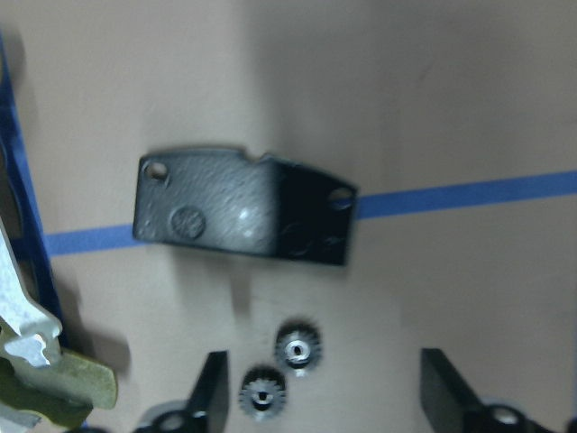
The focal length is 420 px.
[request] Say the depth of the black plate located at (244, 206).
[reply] Approximately 16.7 cm
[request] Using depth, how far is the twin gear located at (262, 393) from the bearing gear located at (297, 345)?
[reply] Approximately 2.8 cm
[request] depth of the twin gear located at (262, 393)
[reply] Approximately 19.1 cm
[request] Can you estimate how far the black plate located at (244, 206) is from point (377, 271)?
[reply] Approximately 6.5 cm
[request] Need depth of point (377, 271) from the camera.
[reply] Approximately 18.3 cm
